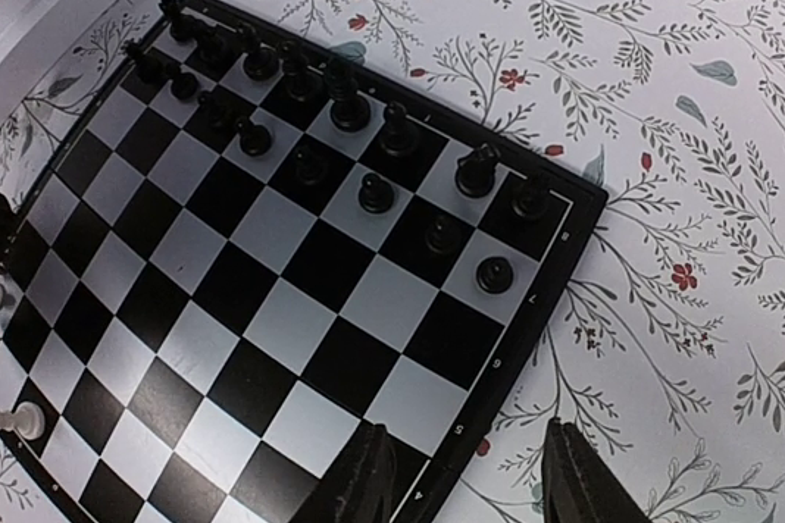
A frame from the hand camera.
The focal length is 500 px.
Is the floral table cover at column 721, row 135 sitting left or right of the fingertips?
right
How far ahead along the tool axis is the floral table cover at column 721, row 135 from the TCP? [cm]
18.4 cm
